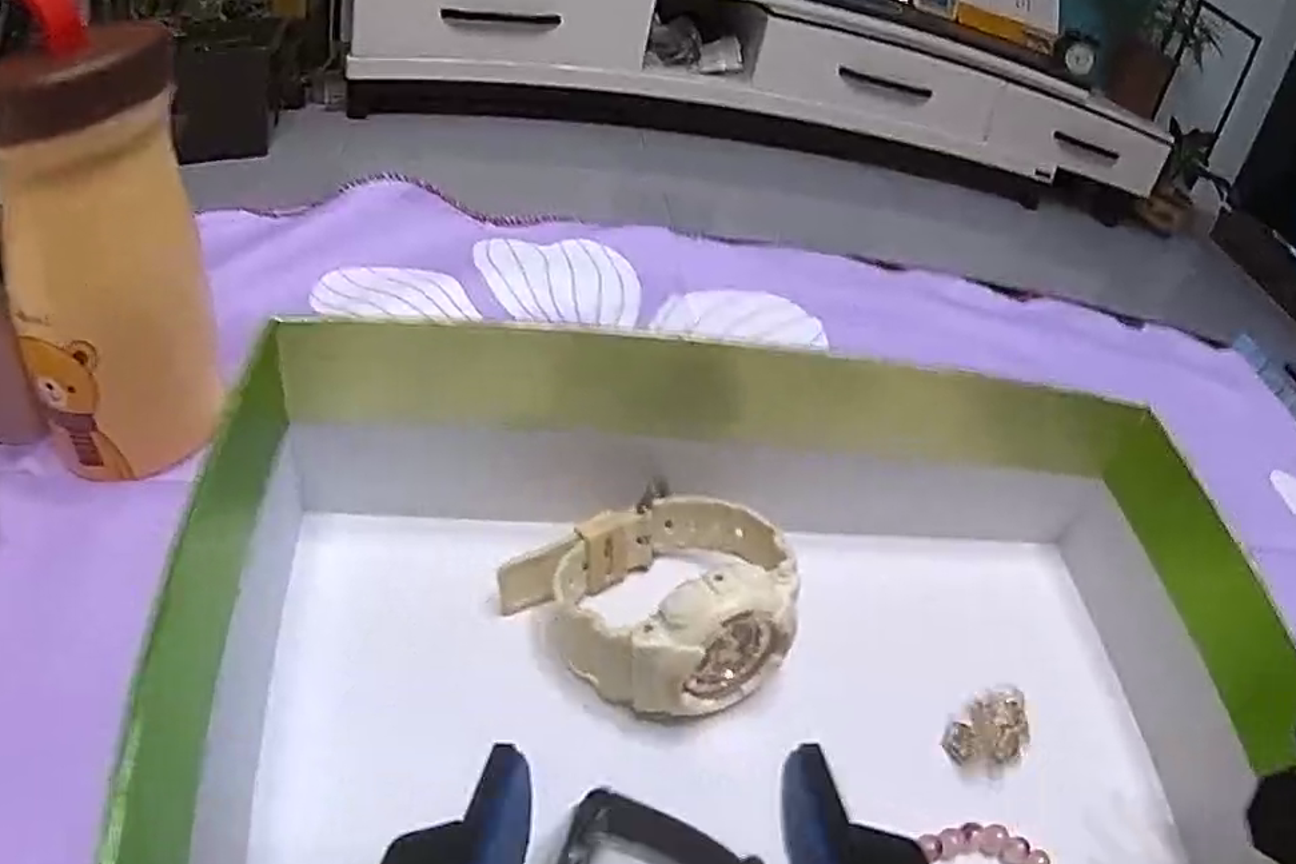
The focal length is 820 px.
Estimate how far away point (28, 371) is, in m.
0.212
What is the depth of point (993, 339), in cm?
39.5
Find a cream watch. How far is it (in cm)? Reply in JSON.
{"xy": [709, 645], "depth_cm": 19.2}
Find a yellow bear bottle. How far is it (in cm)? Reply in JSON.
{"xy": [102, 247], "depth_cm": 18.0}
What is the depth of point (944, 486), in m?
0.258
